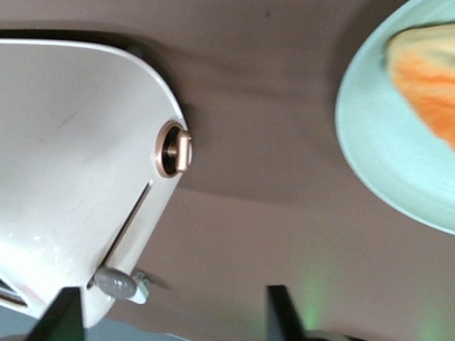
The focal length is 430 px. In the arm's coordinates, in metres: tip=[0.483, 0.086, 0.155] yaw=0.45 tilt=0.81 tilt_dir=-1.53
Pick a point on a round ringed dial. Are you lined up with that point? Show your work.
Round ringed dial: at (174, 149)
Spot straight below the gripper: (291, 42)
Offset right in the picture ≈ -0.060 m
Offset up in the picture ≈ -0.073 m
Picture right, in the arm's axes = (cos(yaw), sin(yaw)) = (cos(0.45), sin(0.45)) = (0.900, 0.435)
Picture up, in the arm's axes = (-sin(yaw), cos(yaw)) = (-0.435, 0.900)
Move = offset right × picture right + offset up × picture up = -0.060 × (0.900, 0.435) + (-0.073) × (-0.435, 0.900) = (-0.022, -0.092) m
Goal = tip + move = (0.483, 0.086) + (-0.022, -0.092) = (0.461, -0.006) m
Distance to move = √((-0.022)² + (-0.092)²) = 0.095 m
Lined up (within 0.02 m)? 0.095 ≥ 0.02, so no
